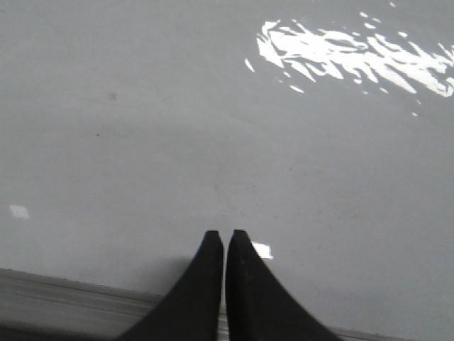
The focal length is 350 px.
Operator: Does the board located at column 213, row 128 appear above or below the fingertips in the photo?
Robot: above
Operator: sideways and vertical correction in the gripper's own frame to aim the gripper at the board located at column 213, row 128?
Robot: 0.5 cm to the left, then 2.8 cm up
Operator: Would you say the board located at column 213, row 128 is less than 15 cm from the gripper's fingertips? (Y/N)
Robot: Y
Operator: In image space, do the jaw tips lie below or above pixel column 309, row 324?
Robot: above
